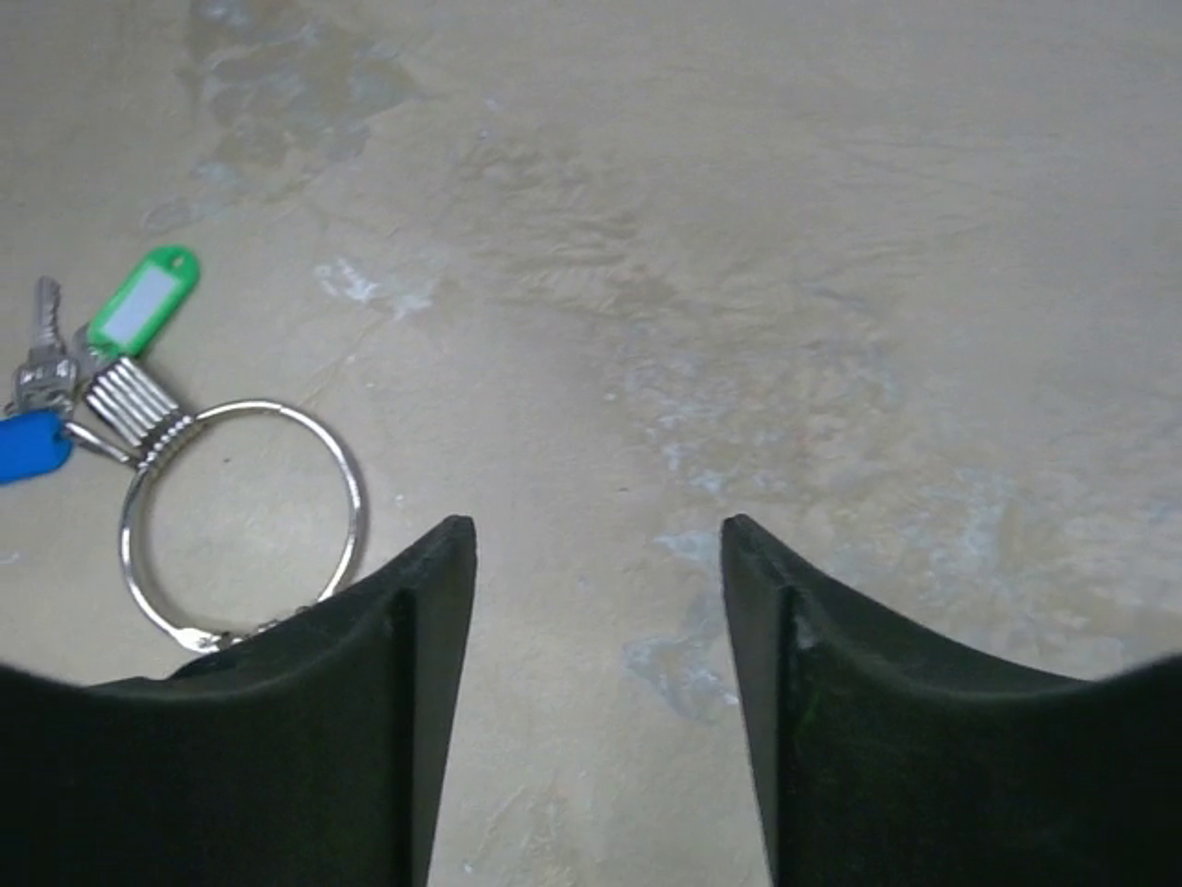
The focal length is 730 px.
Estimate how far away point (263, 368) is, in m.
0.25
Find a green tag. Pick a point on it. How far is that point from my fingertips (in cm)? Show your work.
Where the fingertips would meet: at (597, 530), depth ~ 15.0 cm
Green tag: at (167, 276), depth ~ 26.3 cm
Forward = object depth - fingertip depth = 26.3 - 15.0 = 11.3 cm
Right of the fingertips ~ -15.9 cm
Down from the fingertips ~ -8.1 cm
Straight-line distance = sqrt(forward**2 + right**2 + down**2) = sqrt(11.3**2 + (-15.9)**2 + (-8.1)**2) = 21.1 cm
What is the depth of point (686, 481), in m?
0.23
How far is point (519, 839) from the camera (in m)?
0.22
